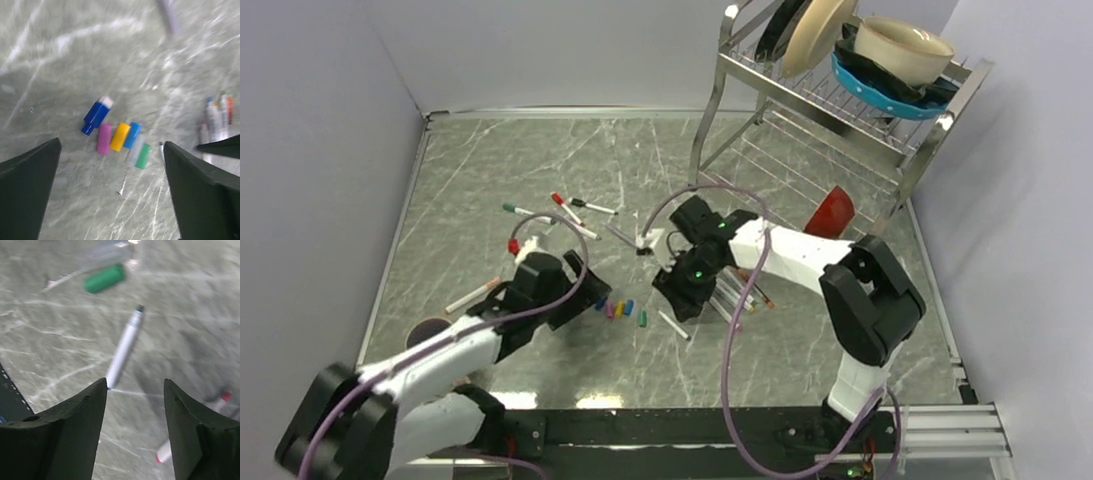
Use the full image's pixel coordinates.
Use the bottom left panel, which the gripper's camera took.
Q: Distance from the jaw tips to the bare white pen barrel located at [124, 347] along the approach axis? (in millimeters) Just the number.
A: 37
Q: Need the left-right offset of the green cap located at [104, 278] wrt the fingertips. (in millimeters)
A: left by 22
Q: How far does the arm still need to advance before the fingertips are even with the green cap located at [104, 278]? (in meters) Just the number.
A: 0.054
